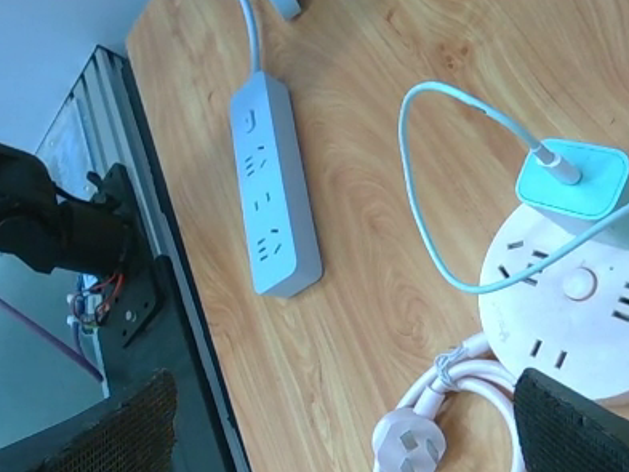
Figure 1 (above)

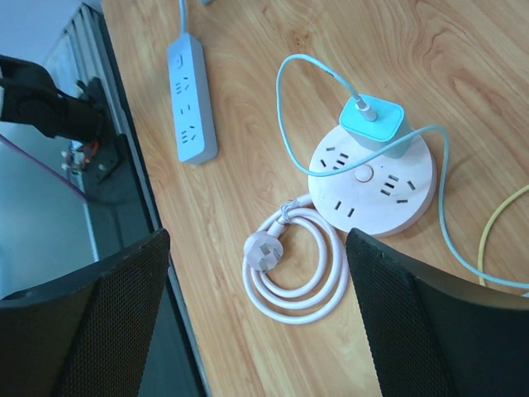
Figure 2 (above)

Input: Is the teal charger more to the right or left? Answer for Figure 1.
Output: Right
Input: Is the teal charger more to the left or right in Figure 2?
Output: Right
